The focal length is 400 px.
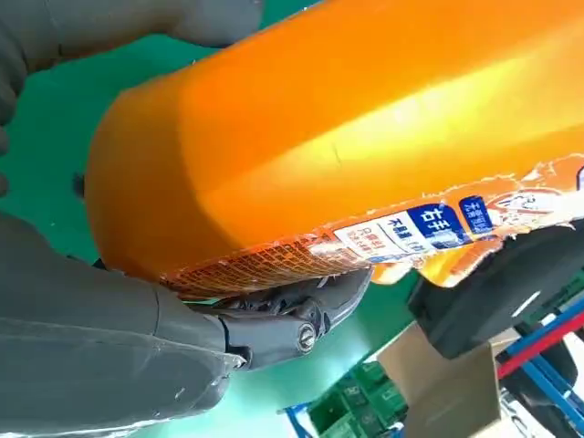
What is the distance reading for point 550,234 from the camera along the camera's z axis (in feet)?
1.662

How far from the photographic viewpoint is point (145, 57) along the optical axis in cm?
18.4

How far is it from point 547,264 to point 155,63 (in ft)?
1.742

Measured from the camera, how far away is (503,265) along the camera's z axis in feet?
1.706

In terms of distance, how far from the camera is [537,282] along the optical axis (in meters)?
0.530

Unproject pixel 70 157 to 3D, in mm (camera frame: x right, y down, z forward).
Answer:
(-115, -32, 199)

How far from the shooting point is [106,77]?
0.181 m

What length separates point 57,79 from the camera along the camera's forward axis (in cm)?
17.2

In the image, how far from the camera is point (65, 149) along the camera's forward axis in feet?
0.639

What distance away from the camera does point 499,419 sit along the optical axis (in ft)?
1.716

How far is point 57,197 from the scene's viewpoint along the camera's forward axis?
21.1 cm

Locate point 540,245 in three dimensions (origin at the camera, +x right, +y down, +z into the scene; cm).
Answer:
(31.4, 3.4, 50.9)

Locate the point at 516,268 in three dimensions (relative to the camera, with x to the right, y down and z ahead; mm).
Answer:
(290, 64, 518)

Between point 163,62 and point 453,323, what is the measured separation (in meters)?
0.547
